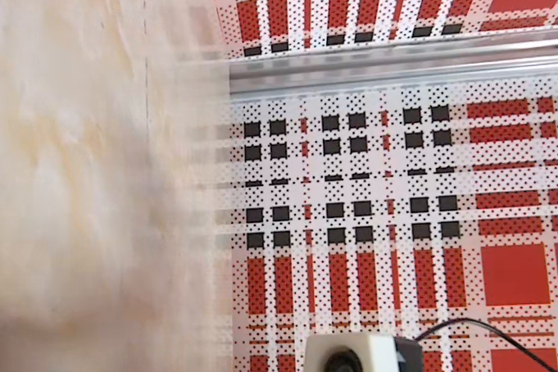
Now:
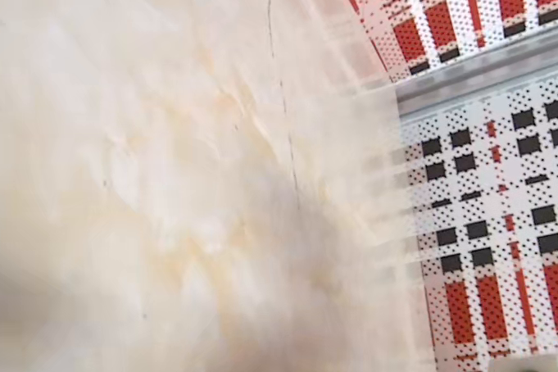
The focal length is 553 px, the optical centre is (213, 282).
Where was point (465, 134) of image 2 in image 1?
[281, 125]
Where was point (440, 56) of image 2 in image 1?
[272, 45]
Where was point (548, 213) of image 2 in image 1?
[338, 209]
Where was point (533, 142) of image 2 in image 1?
[335, 145]
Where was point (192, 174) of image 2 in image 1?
[58, 54]
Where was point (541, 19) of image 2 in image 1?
[357, 37]
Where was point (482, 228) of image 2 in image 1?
[285, 212]
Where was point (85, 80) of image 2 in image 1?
out of view
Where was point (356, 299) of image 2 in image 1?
[182, 246]
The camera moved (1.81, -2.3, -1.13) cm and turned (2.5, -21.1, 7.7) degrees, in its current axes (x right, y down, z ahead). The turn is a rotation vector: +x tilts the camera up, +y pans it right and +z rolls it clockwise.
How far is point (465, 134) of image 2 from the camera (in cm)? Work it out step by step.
Match in image 1: (281, 125)
Lens distortion: small, but non-square pixels can throw off triangulation
Depth by eye: about 66.6 cm
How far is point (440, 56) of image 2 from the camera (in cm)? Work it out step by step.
Match in image 1: (272, 45)
Lens distortion: small, but non-square pixels can throw off triangulation
Depth by eye: about 63.8 cm
